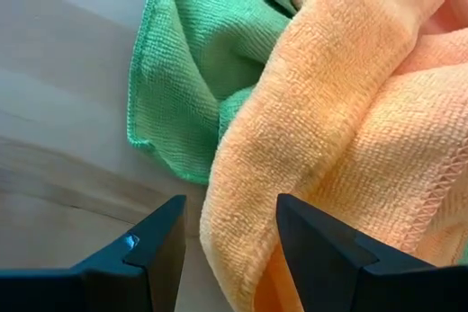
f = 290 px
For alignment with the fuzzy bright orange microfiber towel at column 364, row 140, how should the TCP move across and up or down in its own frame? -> Go 47 mm right and 24 mm up.
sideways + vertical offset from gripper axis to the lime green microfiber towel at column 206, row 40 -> Approximately 13 mm left and 60 mm up.
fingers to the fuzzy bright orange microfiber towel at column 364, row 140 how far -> It's 54 mm.
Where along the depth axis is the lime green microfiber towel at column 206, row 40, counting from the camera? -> Its depth is about 148 mm.
